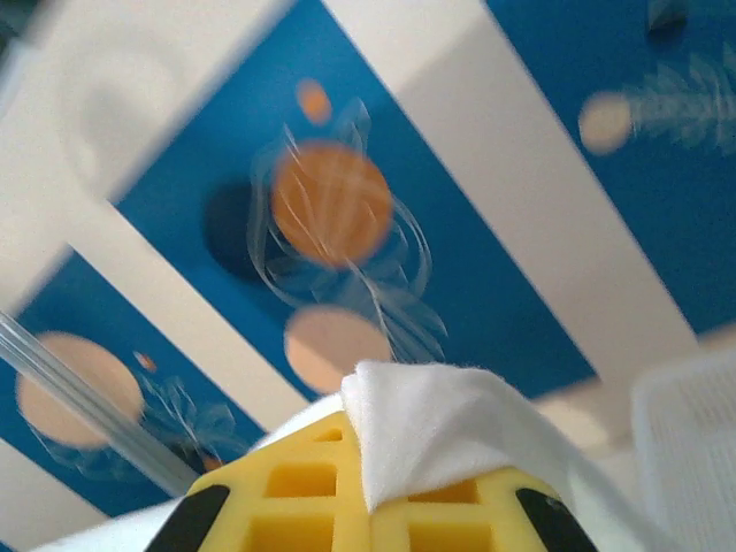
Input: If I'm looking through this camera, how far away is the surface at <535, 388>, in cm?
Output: 64.8 centimetres
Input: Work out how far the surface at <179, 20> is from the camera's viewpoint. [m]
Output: 0.508 metres
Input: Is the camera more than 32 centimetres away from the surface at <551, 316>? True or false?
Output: True
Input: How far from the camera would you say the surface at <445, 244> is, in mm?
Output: 571 millimetres
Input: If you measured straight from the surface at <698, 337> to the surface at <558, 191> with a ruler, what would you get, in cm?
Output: 26.6 centimetres
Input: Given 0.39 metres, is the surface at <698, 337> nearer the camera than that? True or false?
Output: False
